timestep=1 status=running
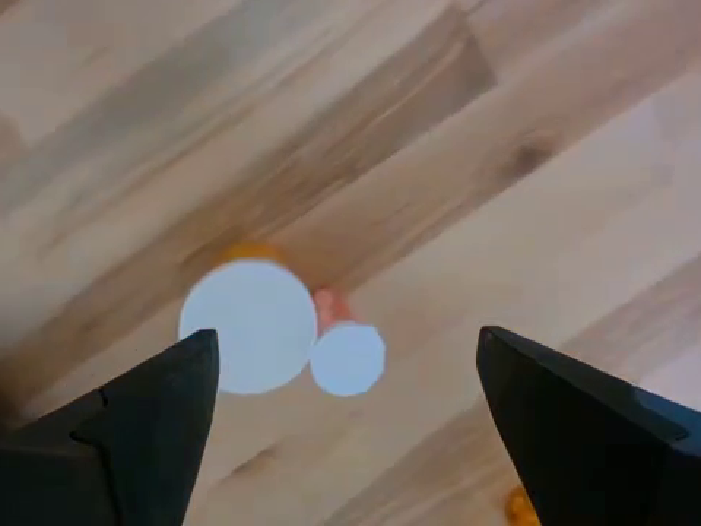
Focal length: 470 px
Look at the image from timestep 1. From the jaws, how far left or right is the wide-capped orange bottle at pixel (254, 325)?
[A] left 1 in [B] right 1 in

A

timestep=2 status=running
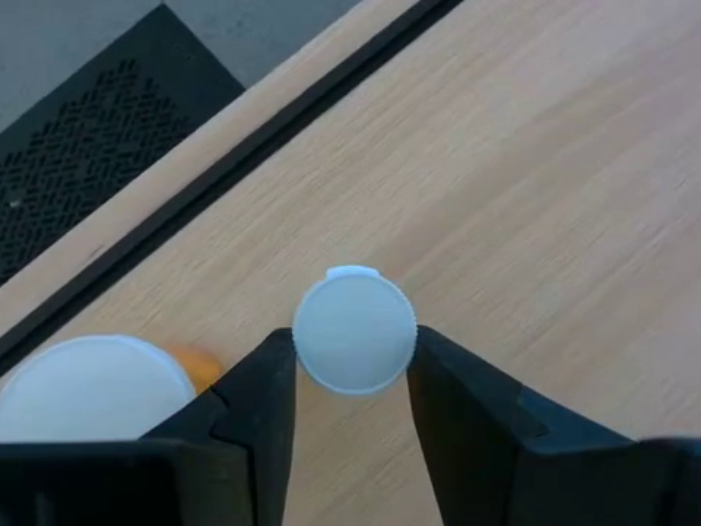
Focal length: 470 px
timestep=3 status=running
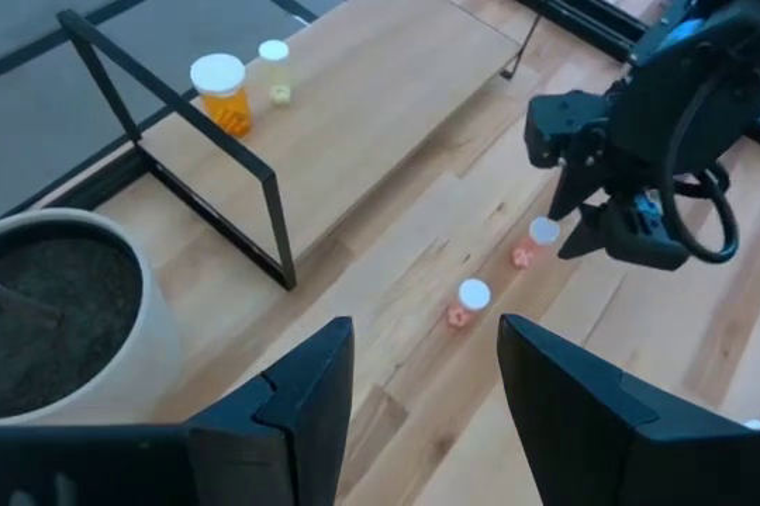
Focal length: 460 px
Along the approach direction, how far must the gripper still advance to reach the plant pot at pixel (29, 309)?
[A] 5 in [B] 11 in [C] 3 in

A

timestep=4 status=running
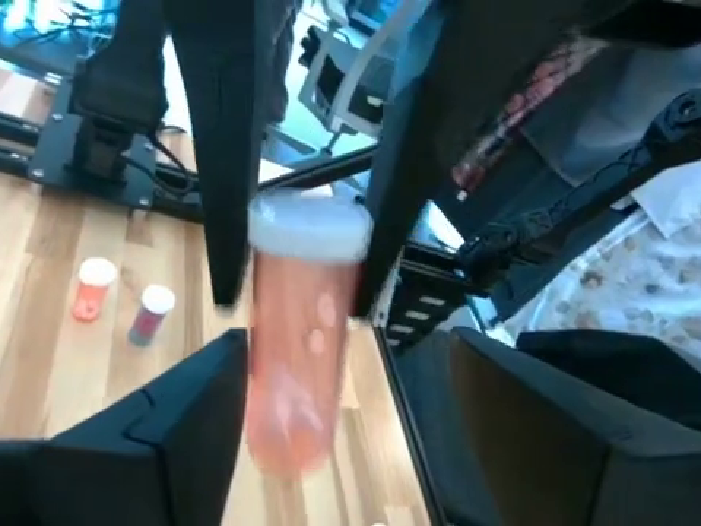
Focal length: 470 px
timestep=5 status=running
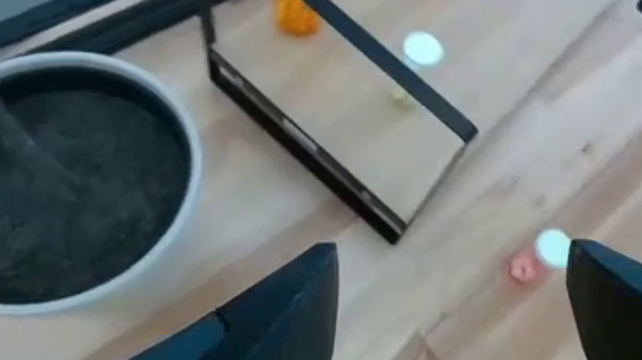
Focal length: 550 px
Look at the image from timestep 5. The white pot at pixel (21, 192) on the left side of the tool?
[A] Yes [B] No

A

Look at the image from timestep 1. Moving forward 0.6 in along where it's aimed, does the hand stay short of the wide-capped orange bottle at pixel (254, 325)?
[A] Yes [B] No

A

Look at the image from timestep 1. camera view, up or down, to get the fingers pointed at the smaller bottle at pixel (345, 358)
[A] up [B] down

B

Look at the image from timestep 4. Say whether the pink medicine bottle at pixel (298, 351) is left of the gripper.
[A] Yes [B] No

A

